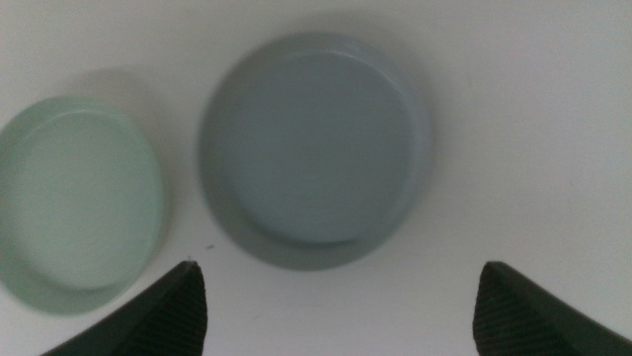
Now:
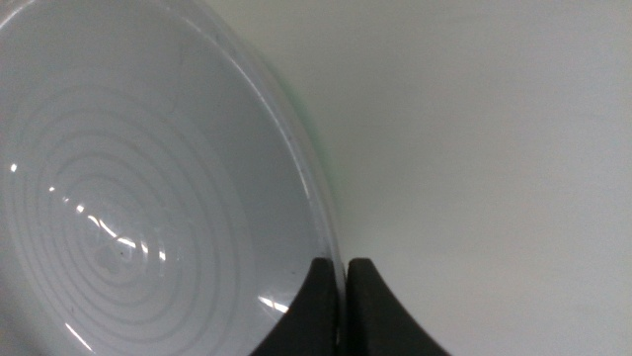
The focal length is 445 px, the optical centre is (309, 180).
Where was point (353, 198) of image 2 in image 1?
[184, 182]
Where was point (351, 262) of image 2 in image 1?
on the gripper
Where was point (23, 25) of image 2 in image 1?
out of view
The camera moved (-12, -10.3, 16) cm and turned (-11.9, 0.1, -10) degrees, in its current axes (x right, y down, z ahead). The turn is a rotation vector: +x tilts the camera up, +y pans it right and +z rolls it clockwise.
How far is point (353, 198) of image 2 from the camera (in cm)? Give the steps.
Match in image 1: (184, 182)
Lens distortion: small
Without the rotation = (184, 182) rotated by (11.9, -0.1, 10) degrees = (190, 66)
Parallax in x = 190 − 353 = -163 px
Pixels from centre = 190 − 309 = -119 px
Depth = (focal length × move right − pixels from centre × move ahead) / parallax = (445 × (-12) − (-119) × 16) / (-163) = (-5340 − (-1904)) / (-163) = -3436 / (-163) = 21.1 cm
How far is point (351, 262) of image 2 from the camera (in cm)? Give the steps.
Match in image 1: it moves with the camera, so can't triangulate
Estimated depth ≈ 11.8 cm
